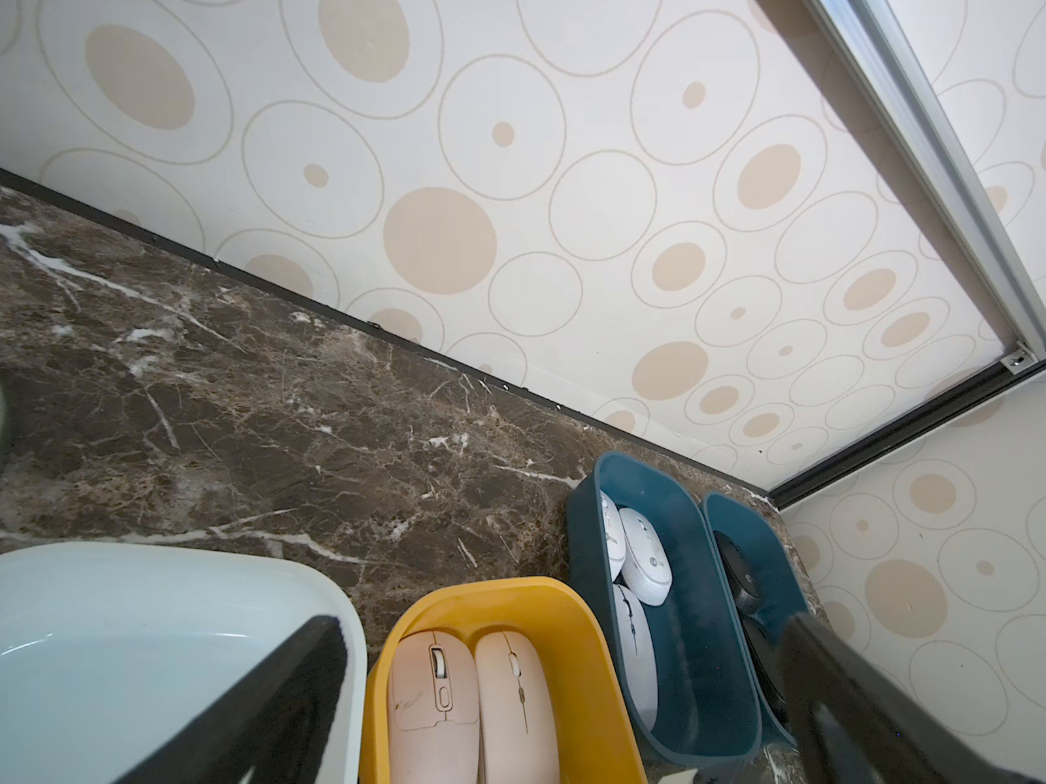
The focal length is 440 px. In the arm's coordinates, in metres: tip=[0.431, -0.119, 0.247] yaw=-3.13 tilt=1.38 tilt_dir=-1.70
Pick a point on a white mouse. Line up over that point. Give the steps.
White mouse: at (631, 619)
Going straight down, the gripper lands: below the image
Gap right in the image ~ 0.234 m
Gap up in the image ~ 0.135 m
Image right, in the arm's axes = (cos(yaw), sin(yaw)) = (cos(-3.13), sin(-3.13)) = (-1.000, -0.012)
Image up, in the arm's axes = (-sin(yaw), cos(yaw)) = (0.012, -1.000)
Move = gap right * image right + gap up * image up = 0.234 * (-1.000, -0.012) + 0.135 * (0.012, -1.000) = (-0.232, -0.138) m
New position = tip + move = (0.431, -0.119) + (-0.232, -0.138) = (0.199, -0.257) m
Distance to move = sqrt((-0.232)**2 + (-0.138)**2) = 0.270 m
Lined up before moving (within 0.02 m)? 0.270 >= 0.02, so no
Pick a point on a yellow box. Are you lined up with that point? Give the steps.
Yellow box: at (539, 608)
Going straight down, the gripper lands: below the image
Gap right in the image ~ 0.126 m
Gap up in the image ~ 0.112 m
Image right, in the arm's axes = (cos(yaw), sin(yaw)) = (cos(-3.13), sin(-3.13)) = (-1.000, -0.012)
Image up, in the arm's axes = (-sin(yaw), cos(yaw)) = (0.012, -1.000)
Move = gap right * image right + gap up * image up = 0.126 * (-1.000, -0.012) + 0.112 * (0.012, -1.000) = (-0.125, -0.114) m
New position = tip + move = (0.431, -0.119) + (-0.125, -0.114) = (0.306, -0.233) m
Distance to move = sqrt((-0.125)**2 + (-0.114)**2) = 0.169 m
Lined up (within 0.02 m)? 0.169 >= 0.02, so no
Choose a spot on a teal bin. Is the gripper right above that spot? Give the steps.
Teal bin: at (705, 733)
Going straight down, the gripper lands: below the image
Gap right in the image ~ 0.323 m
Gap up in the image ~ 0.070 m
Image right, in the arm's axes = (cos(yaw), sin(yaw)) = (cos(-3.13), sin(-3.13)) = (-1.000, -0.012)
Image up, in the arm's axes = (-sin(yaw), cos(yaw)) = (0.012, -1.000)
Move = gap right * image right + gap up * image up = 0.323 * (-1.000, -0.012) + 0.070 * (0.012, -1.000) = (-0.322, -0.074) m
New position = tip + move = (0.431, -0.119) + (-0.322, -0.074) = (0.109, -0.193) m
Distance to move = sqrt((-0.322)**2 + (-0.074)**2) = 0.330 m
Lined up (within 0.02 m)? 0.330 >= 0.02, so no
